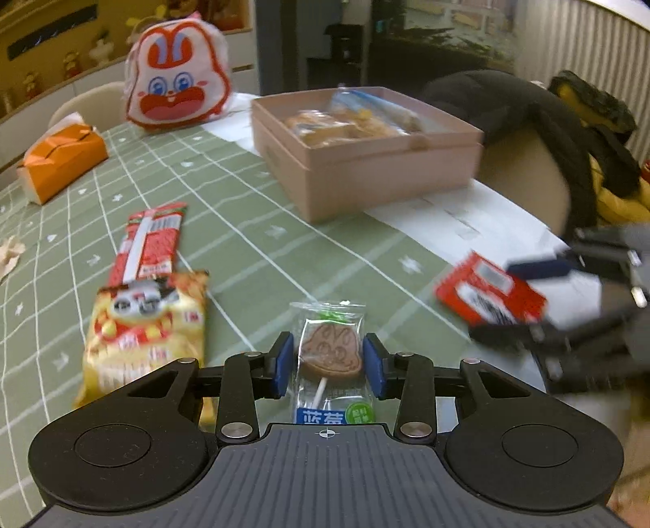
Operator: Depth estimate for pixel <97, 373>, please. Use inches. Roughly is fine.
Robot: about 5 inches
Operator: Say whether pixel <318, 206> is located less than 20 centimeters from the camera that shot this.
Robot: nope
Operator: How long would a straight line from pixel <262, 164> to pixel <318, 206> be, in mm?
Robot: about 134 millimeters
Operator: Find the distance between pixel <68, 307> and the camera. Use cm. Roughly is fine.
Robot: about 18 centimeters
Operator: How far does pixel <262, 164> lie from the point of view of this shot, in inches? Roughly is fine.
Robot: about 13 inches
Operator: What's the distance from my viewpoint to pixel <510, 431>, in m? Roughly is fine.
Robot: about 0.05 meters
